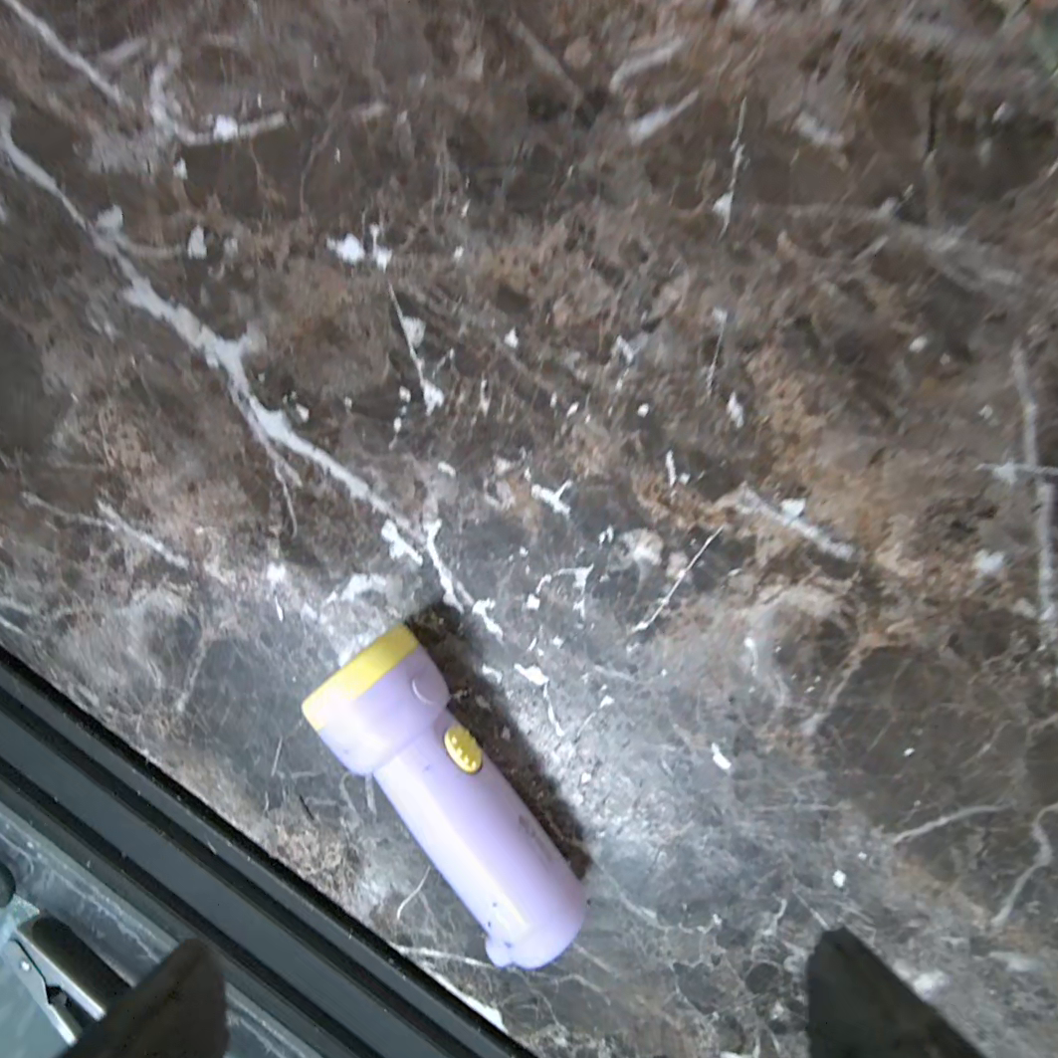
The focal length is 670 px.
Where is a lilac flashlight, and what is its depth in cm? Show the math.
Location: (381, 719)
Edge pixels: (348, 662), (567, 947)
Apparent span = sqrt((567 - 348)^2 + (947 - 662)^2) = 359 px
Actual span ≈ 11.8 cm
Depth = focal length * actual span / apparent span = 670 * 11.8 / 359 = 22.0 cm
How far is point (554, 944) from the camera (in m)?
0.230
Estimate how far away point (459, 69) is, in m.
0.226
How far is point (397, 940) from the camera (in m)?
0.282
